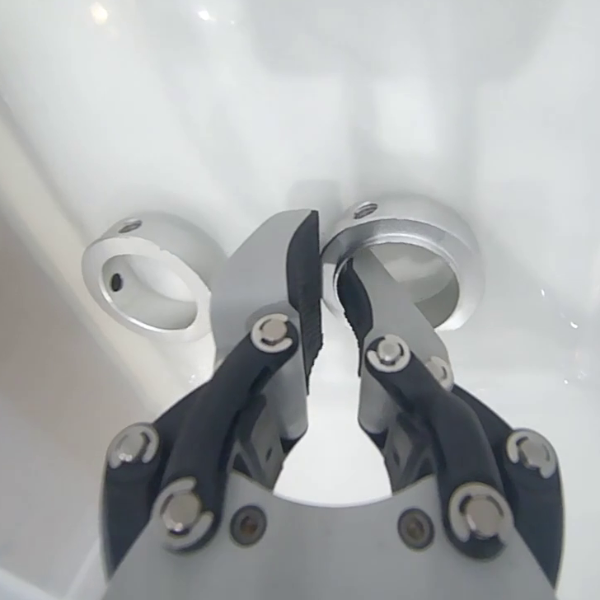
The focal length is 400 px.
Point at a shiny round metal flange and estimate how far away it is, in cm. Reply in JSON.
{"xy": [419, 237], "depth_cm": 11.1}
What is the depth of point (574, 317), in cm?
12.8
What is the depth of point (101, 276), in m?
0.14
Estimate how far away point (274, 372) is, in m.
0.08
